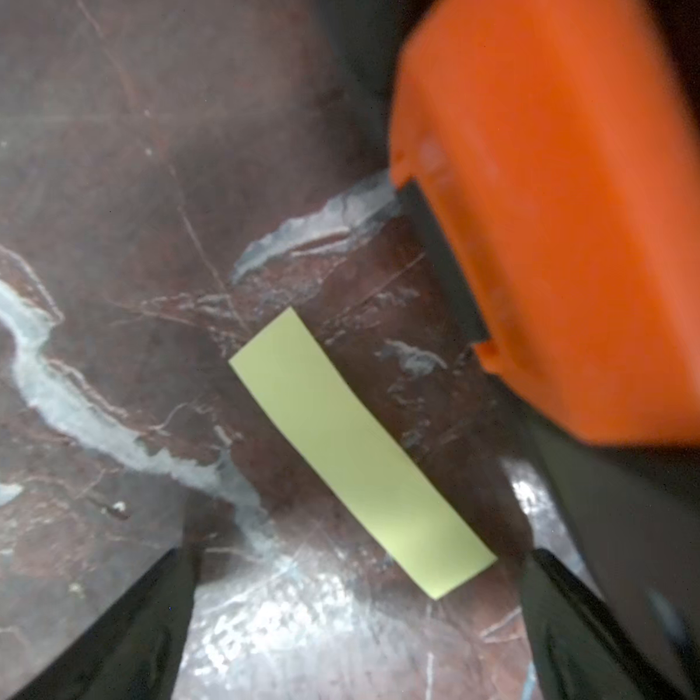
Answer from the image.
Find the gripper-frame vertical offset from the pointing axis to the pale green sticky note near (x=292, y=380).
up 0.039 m
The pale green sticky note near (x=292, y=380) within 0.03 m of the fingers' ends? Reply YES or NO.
NO
